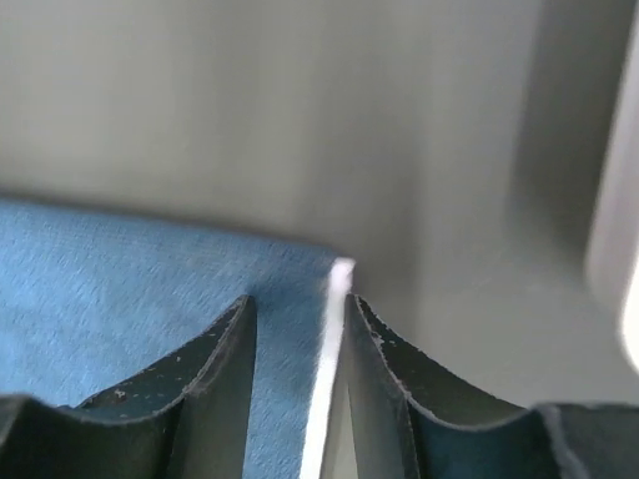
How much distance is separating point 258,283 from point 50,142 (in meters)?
0.087

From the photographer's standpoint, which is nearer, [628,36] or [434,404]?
[434,404]

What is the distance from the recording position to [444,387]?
0.081 metres

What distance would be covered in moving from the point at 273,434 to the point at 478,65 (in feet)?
0.441

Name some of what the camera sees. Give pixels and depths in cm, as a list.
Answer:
- towel (64, 297): 17.4 cm

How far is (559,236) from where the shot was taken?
0.457ft

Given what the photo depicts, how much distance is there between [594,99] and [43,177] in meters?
0.174

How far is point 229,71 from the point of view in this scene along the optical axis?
0.148 meters

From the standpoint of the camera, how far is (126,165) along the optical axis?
16.0 cm

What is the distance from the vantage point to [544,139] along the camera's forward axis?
0.135 m

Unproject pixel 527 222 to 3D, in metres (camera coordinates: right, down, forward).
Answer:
(0.059, -0.005, 0.140)

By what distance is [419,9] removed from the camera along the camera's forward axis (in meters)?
0.135

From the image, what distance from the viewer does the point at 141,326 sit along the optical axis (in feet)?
0.559

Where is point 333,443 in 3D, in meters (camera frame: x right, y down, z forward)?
(0.005, 0.069, 0.165)

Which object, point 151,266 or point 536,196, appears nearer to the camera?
point 536,196

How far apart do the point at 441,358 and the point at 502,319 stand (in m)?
0.022

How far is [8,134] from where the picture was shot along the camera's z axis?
0.167 m
